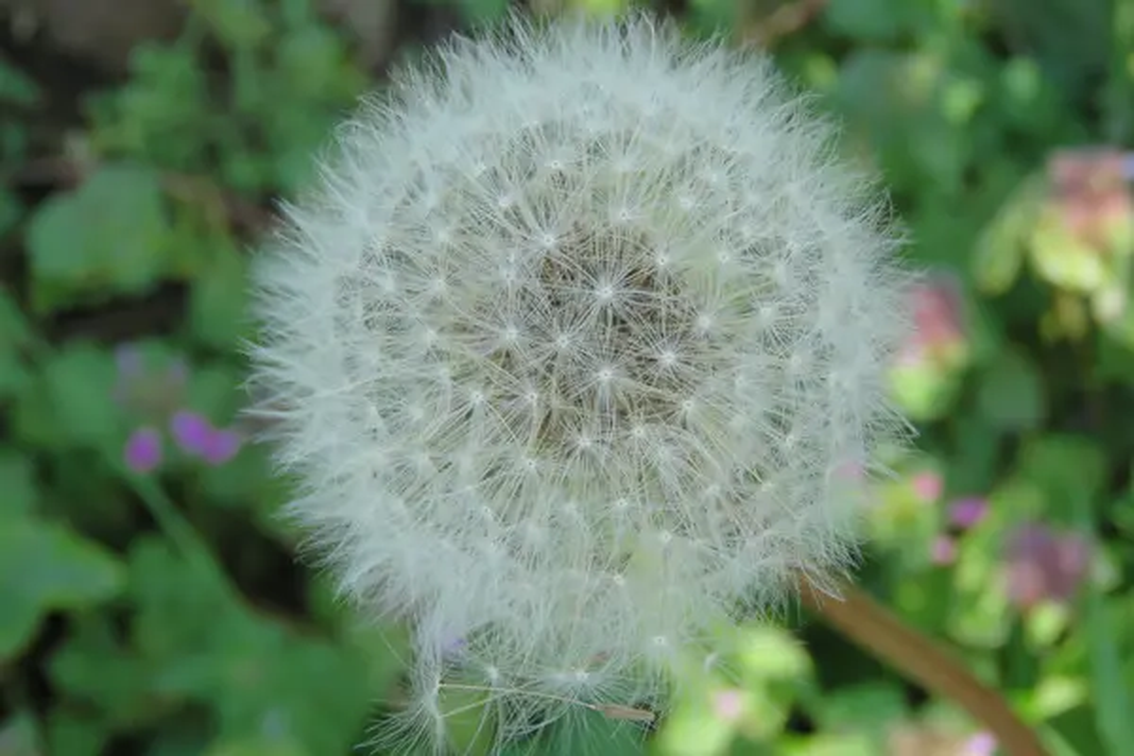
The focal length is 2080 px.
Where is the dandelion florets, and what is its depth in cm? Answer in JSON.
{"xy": [577, 358], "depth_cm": 14.2}
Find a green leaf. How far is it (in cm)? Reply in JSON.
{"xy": [99, 239], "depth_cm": 21.4}
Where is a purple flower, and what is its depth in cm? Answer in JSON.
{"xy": [1044, 566], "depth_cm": 19.6}
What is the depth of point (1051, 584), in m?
0.20
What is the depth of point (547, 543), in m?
0.14
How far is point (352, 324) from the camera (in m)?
0.15
